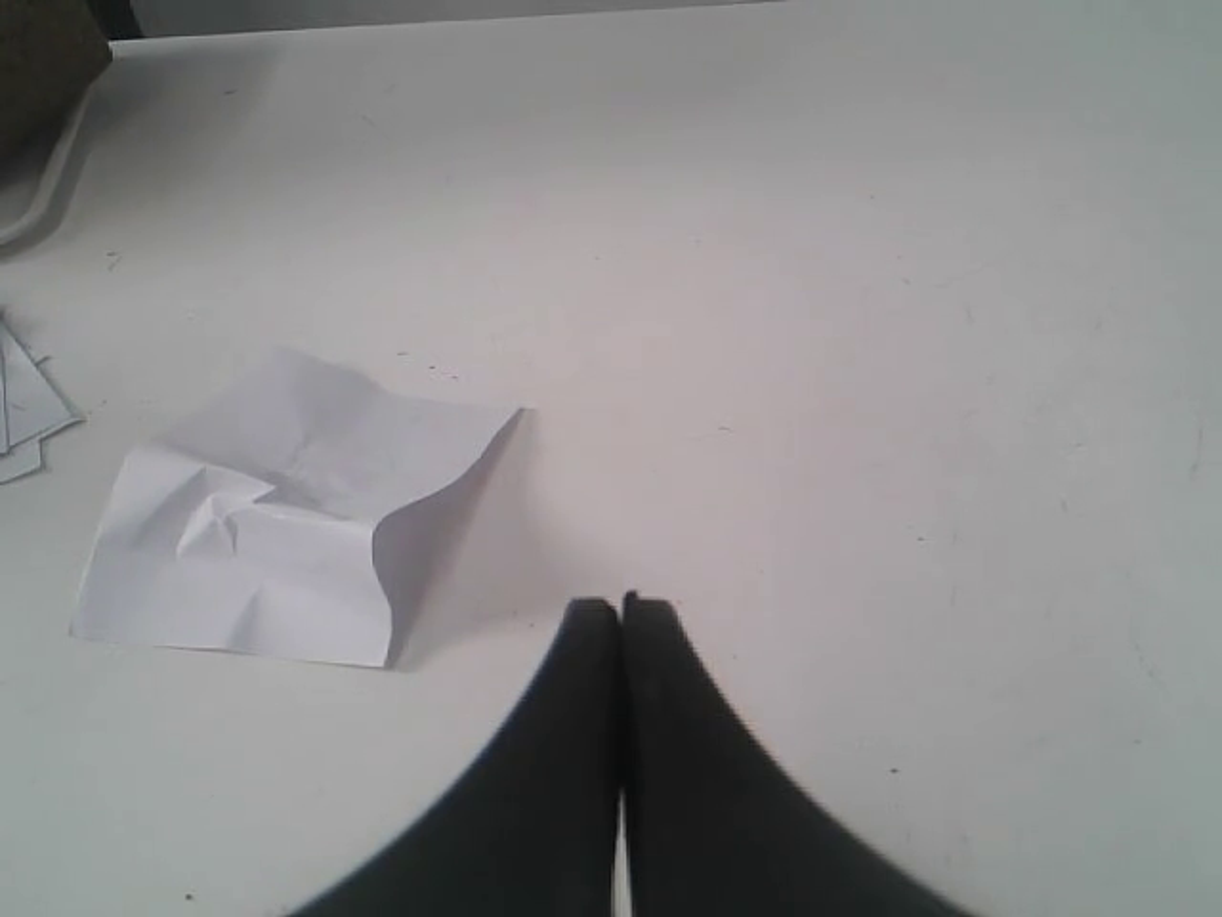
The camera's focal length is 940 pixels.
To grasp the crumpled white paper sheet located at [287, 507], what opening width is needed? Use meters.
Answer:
0.108 m
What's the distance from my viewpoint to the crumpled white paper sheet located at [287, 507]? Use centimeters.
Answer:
28.8 cm
